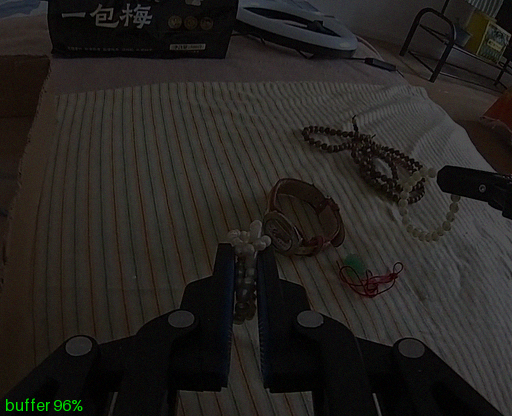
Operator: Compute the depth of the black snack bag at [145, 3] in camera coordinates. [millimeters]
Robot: About 320 mm.
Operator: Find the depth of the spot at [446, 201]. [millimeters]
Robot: About 319 mm.
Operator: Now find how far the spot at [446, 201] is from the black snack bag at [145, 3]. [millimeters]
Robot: About 415 mm.
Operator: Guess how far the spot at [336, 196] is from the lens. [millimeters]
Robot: About 276 mm.
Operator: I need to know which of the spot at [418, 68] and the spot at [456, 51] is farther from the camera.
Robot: The spot at [456, 51].
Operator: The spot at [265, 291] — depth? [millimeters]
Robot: About 93 mm.
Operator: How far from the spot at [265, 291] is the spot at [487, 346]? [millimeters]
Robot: About 244 mm.
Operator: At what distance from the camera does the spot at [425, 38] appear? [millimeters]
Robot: About 1888 mm.
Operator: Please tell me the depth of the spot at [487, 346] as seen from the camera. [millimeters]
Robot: About 209 mm.
